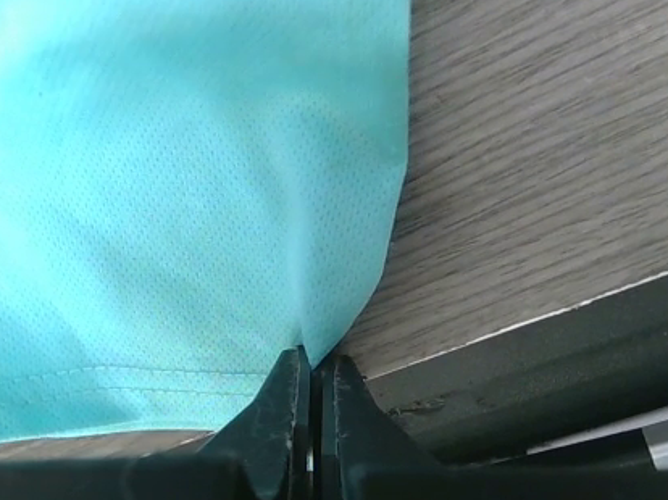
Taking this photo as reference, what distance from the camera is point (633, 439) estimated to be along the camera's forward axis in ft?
0.51

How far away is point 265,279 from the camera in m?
0.14

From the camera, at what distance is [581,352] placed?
0.489 ft

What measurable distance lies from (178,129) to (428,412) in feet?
0.32

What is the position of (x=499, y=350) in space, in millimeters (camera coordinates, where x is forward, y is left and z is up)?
(151, -40, -24)

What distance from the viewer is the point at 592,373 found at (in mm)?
154

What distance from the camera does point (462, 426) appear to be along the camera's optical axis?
0.17 m

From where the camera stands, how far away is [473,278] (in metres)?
0.14

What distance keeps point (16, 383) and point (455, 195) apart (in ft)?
0.39

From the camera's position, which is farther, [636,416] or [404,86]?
[636,416]

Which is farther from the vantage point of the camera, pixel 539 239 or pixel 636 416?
pixel 636 416

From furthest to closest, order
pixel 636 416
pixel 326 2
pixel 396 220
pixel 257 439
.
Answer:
pixel 636 416 → pixel 396 220 → pixel 326 2 → pixel 257 439

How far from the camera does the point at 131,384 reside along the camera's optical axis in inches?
6.09

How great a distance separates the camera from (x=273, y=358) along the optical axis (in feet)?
0.48

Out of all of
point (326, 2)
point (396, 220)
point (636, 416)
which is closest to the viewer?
point (326, 2)

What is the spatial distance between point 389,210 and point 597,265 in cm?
4.6

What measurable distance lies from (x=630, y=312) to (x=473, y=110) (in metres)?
0.06

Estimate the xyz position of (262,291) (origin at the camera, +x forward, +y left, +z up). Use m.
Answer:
(0.141, 0.016, -0.009)

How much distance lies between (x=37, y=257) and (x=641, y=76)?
13.3 centimetres

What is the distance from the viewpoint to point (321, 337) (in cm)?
14.1

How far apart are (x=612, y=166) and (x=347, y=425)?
0.07 m

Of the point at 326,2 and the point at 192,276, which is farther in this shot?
the point at 192,276

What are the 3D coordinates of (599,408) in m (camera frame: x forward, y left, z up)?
(0.162, -0.069, -0.042)
